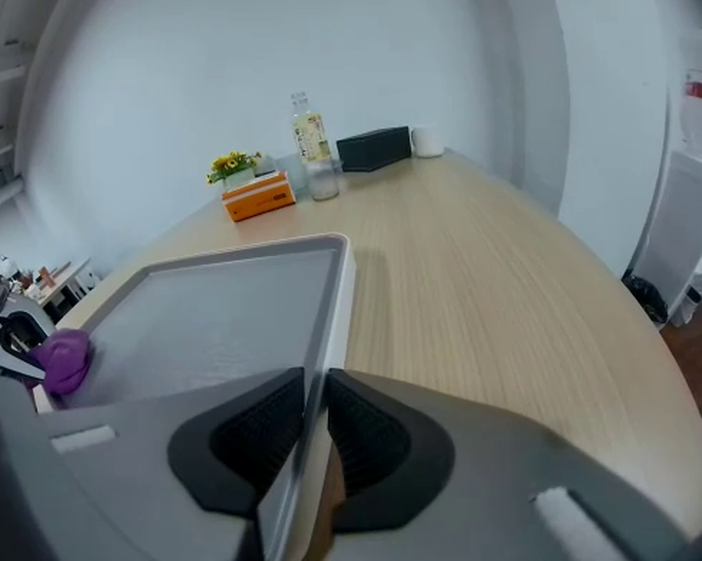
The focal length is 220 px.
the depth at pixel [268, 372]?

It's roughly 132 millimetres from the lens.

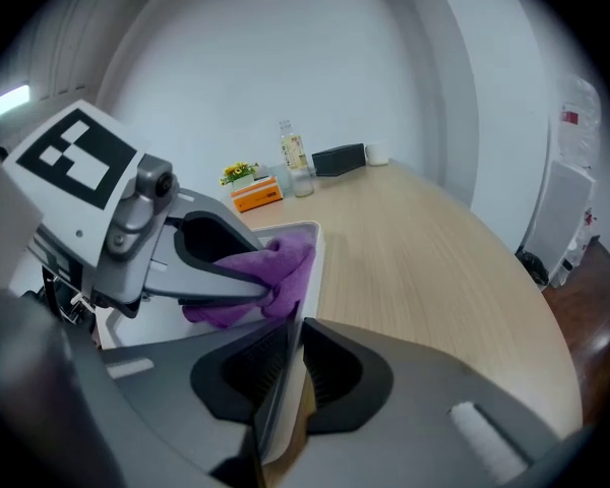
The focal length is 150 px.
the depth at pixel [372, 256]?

It's roughly 187 millimetres from the lens.

